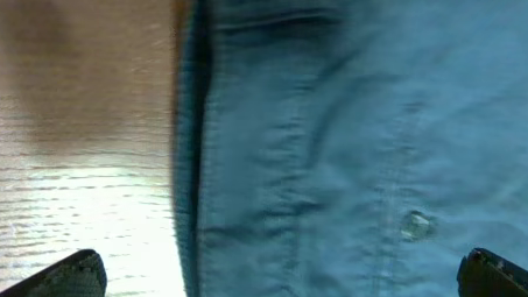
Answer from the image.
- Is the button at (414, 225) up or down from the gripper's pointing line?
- To aim directly at the button at (414, 225), the end effector must shift, in its own frame, down.
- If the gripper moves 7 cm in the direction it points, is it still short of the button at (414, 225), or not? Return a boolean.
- true
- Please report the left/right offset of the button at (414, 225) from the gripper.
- I need to move sideways to line up with the button at (414, 225), and the move is 7.7 cm right.
